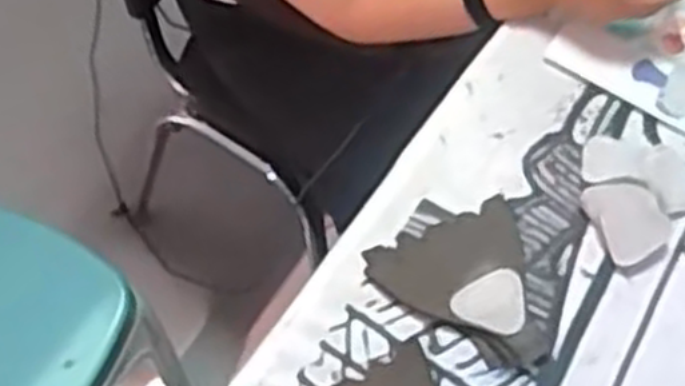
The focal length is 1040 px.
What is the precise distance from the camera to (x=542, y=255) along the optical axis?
38.28 inches

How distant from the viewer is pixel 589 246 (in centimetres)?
98.2

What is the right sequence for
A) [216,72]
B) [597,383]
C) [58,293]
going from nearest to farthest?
[597,383] < [58,293] < [216,72]

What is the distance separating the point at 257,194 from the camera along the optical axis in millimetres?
1703

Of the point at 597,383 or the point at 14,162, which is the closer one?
the point at 597,383

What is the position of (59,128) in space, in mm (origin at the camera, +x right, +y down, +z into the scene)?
(-512, -116, 1858)

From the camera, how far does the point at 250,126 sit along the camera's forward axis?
1.367m

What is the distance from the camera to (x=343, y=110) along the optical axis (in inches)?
49.95

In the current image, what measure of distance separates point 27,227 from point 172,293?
48.8 centimetres

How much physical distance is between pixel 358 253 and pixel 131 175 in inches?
35.48

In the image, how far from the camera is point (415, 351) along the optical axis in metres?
0.865

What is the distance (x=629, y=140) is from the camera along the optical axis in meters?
1.039

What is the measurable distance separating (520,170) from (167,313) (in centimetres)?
84.0

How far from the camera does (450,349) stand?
92.0cm

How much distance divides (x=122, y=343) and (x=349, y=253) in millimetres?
438

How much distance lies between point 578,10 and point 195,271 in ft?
2.952

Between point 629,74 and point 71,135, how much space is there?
1097 millimetres

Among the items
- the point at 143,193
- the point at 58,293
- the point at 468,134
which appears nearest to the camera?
the point at 468,134

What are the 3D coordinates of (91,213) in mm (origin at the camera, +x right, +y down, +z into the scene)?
(-432, 35, 1774)

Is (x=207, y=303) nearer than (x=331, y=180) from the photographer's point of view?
No

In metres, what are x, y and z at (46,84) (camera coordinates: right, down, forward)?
(-0.546, -0.199, 1.890)

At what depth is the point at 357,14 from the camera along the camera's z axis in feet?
3.704
